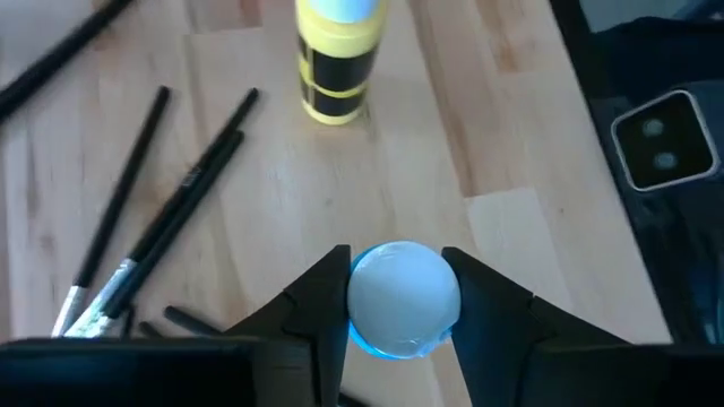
Input: What width must the gripper clear to close on the rounded white cap seen at [403, 289]?
Output: roughly 2.7 cm
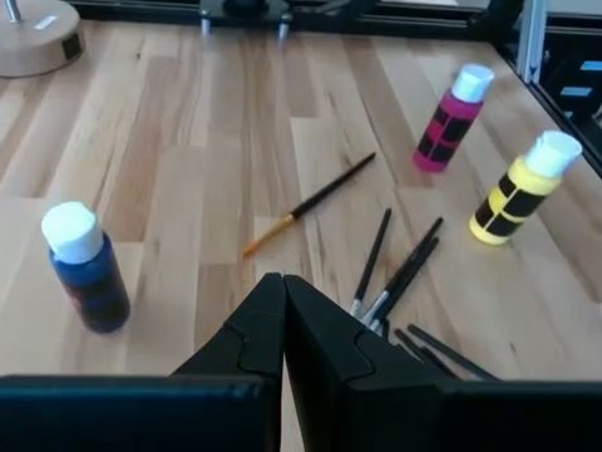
Input: What width must the gripper clear to close on the white cap seen at [72, 230]?
Output: roughly 2.5 cm
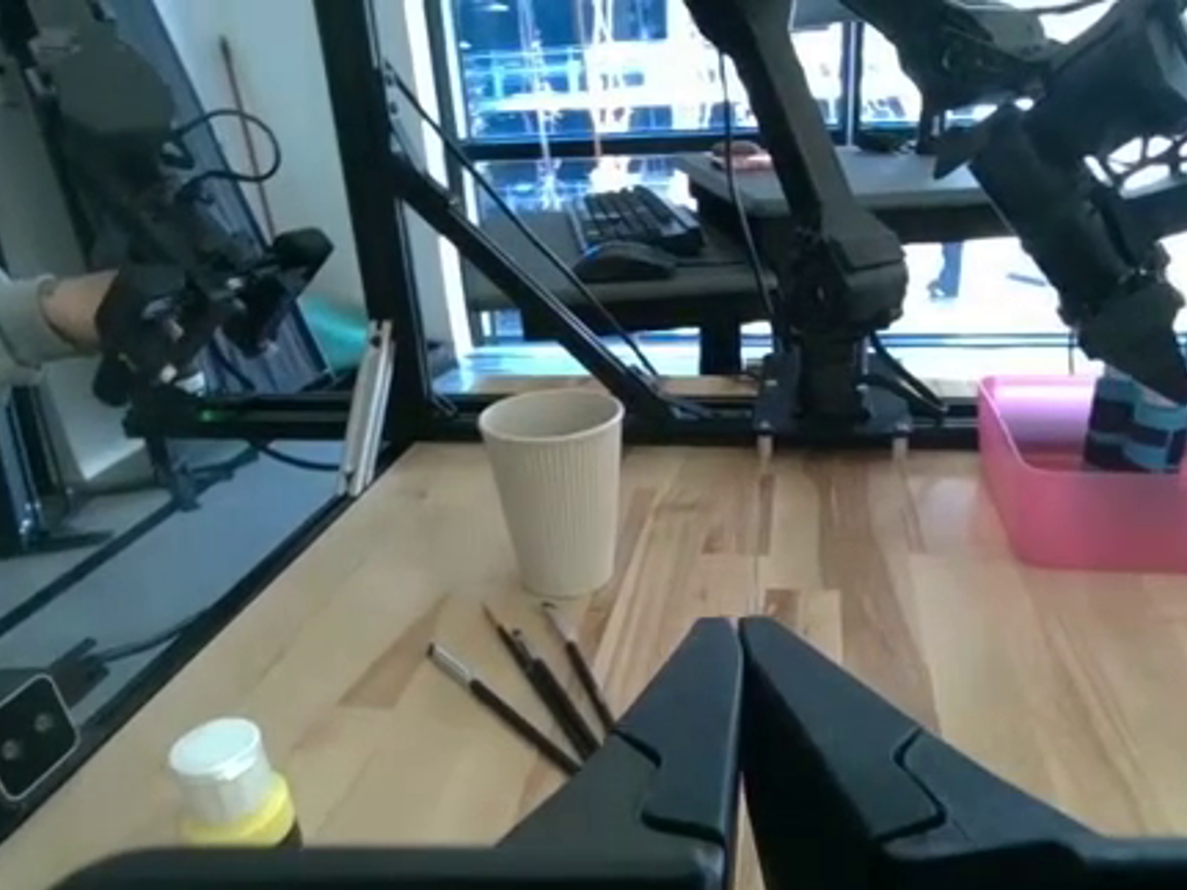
Input: What width must the gripper clear to close on the ribbed white cup seen at [546, 414]?
Output: roughly 6.7 cm
